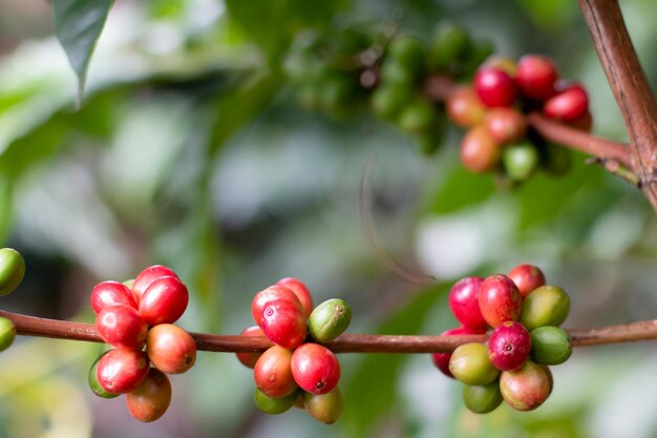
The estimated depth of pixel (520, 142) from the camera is 18.7 in.
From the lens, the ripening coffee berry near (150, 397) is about 13.3 in away.
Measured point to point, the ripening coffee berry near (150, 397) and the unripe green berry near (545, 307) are 4.6 in apart.
